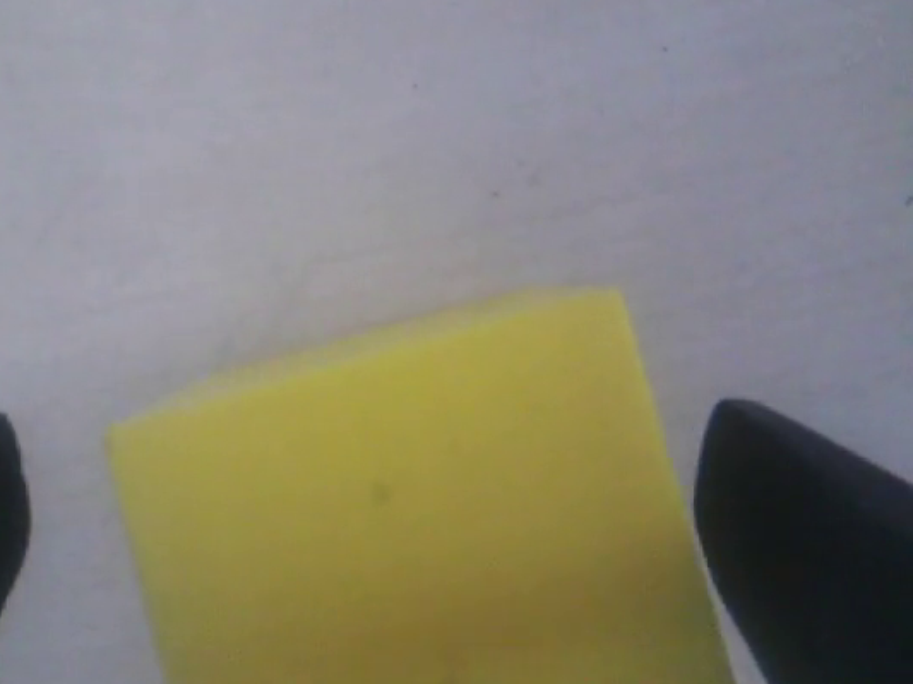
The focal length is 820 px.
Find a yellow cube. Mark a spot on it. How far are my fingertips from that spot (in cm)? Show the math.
Where the fingertips would meet: pixel (351, 503), depth ≈ 12.1 cm
Yellow cube: pixel (411, 540), depth ≈ 9.2 cm
Ahead = object depth - fingertip depth = 9.2 - 12.1 = -2.9 cm
Right of the fingertips ≈ 0.7 cm
Down from the fingertips ≈ -0.3 cm
Total distance = √(ahead² + right² + down²) = √((-2.9)² + 0.7² + (-0.3)²) = 3.0 cm
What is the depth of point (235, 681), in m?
0.091
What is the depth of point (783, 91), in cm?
15.2
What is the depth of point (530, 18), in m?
0.153
